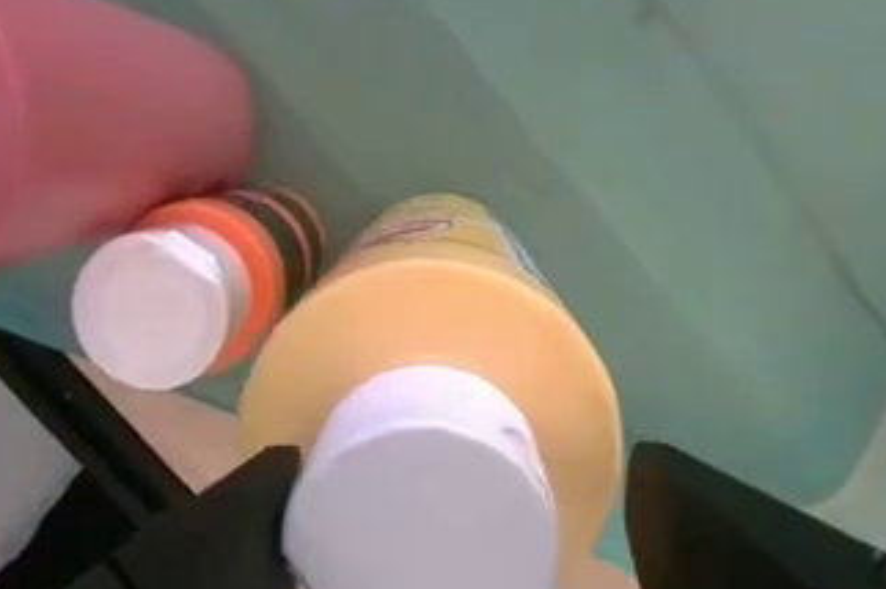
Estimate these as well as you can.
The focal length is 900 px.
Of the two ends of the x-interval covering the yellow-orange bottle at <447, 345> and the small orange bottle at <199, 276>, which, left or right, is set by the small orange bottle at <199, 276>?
Left.
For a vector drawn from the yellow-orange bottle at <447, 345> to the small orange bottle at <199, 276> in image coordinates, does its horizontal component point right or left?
Left.
